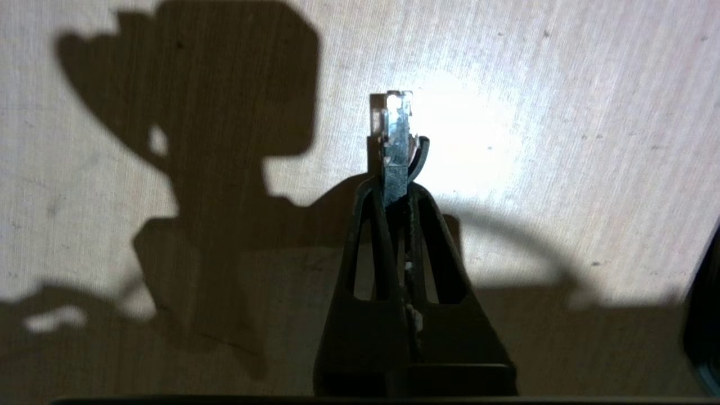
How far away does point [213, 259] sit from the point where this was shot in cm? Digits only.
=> 13.6
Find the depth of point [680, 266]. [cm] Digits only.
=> 14.4
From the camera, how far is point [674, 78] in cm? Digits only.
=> 12.2
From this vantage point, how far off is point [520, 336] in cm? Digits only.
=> 15.0
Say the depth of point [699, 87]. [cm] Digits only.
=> 12.3
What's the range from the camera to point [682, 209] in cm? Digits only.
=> 13.4
